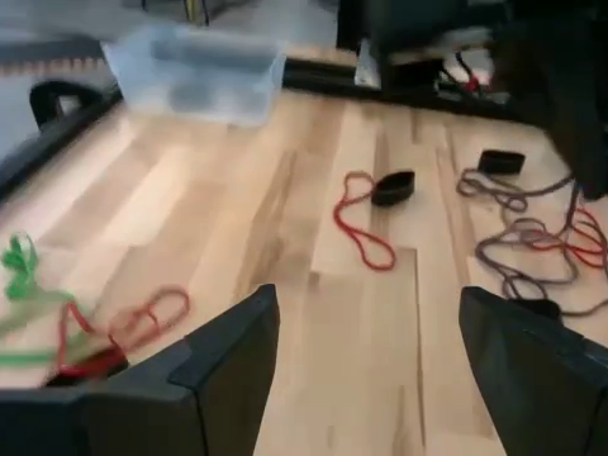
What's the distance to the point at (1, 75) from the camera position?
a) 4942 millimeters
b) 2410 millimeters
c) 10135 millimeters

b) 2410 millimeters

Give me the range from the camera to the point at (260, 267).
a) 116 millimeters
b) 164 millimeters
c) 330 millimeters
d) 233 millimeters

c) 330 millimeters

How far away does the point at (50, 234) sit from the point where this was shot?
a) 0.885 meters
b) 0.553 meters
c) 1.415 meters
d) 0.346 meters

d) 0.346 meters

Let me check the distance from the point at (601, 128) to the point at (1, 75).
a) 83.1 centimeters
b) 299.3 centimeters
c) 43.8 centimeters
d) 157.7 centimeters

b) 299.3 centimeters

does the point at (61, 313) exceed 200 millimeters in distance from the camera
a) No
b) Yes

b) Yes

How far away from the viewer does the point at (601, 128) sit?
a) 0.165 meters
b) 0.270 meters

a) 0.165 meters

